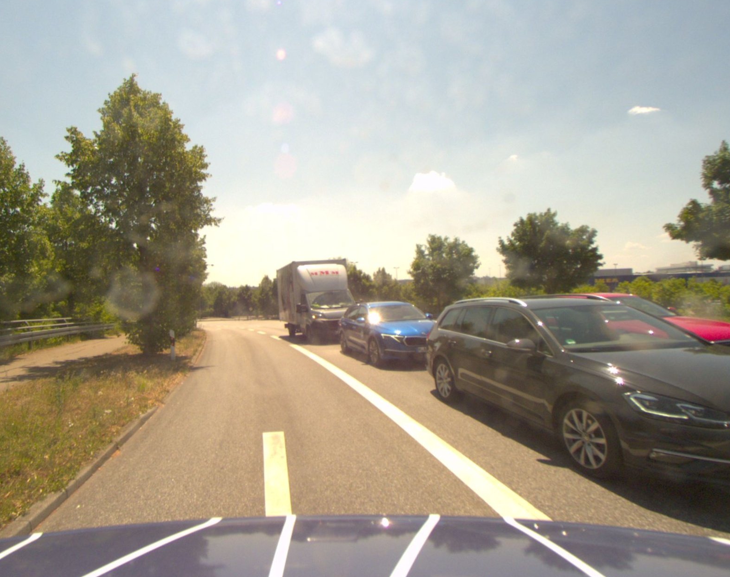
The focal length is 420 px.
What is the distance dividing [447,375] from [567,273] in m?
34.4

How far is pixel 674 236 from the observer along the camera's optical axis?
23693 mm

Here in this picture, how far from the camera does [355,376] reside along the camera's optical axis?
9.22 meters

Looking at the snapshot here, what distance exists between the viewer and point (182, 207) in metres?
11.7

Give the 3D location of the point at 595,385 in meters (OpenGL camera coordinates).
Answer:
(1.84, -0.80, -3.85)

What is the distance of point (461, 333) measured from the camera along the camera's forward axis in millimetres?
5988

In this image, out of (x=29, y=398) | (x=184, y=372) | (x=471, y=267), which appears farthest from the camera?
(x=471, y=267)

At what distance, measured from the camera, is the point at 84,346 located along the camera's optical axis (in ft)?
52.9

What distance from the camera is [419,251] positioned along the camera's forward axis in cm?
4685

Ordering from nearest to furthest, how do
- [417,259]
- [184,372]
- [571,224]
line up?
1. [184,372]
2. [571,224]
3. [417,259]

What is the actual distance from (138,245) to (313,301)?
7.91 meters

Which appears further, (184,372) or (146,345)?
(146,345)

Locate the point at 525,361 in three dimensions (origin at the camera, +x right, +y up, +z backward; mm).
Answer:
(1468, -701, -4353)

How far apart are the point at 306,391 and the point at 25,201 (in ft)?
35.5

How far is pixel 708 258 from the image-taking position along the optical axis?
79.9 ft

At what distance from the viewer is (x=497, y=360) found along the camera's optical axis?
16.2 feet

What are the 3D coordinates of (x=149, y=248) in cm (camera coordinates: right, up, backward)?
(-657, 122, -1196)

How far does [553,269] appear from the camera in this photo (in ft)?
118

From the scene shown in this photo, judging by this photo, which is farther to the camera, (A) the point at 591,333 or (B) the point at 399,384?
(B) the point at 399,384

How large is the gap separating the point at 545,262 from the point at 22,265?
35.4 m

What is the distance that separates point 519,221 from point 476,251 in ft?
24.7

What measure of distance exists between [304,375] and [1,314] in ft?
31.1

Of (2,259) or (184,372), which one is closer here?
(184,372)
